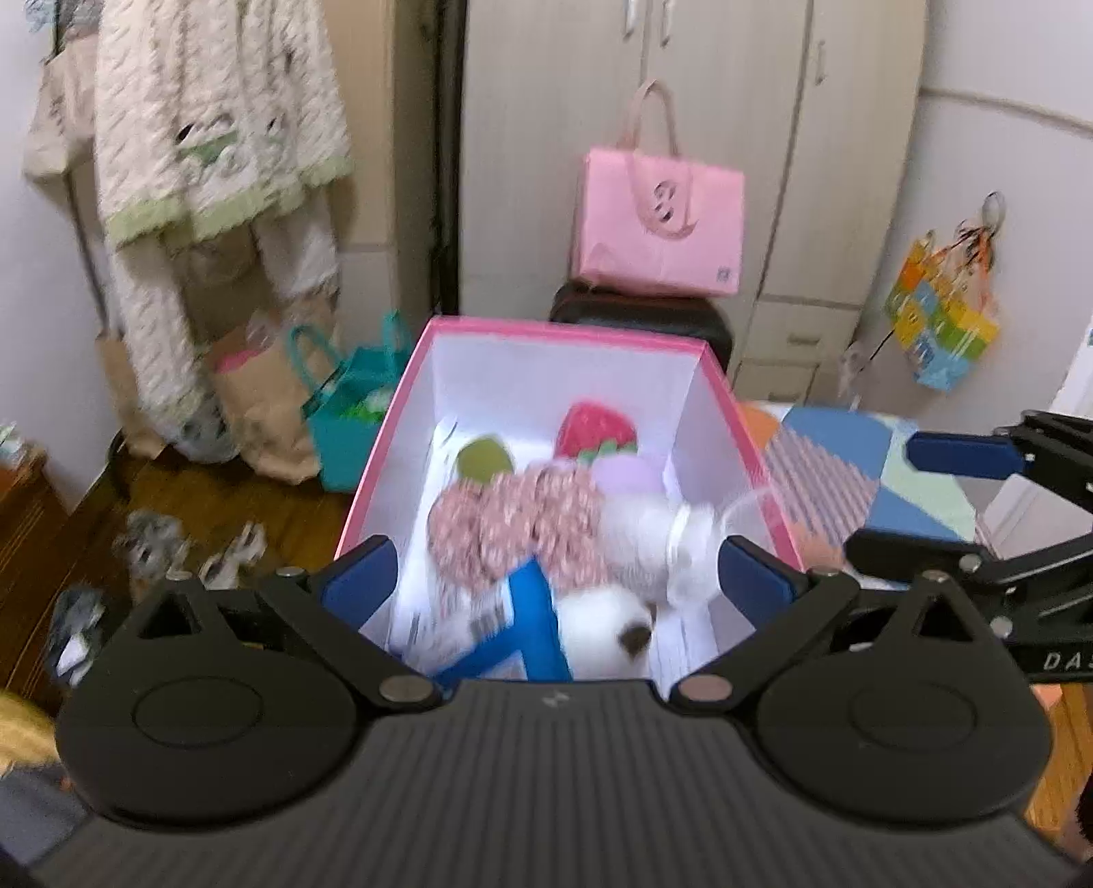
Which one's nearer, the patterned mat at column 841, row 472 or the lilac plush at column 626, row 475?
I'd say the lilac plush.
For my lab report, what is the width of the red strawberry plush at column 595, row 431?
3.9 centimetres or so.
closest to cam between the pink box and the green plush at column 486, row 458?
That's the pink box.
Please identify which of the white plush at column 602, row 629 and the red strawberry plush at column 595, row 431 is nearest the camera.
the white plush
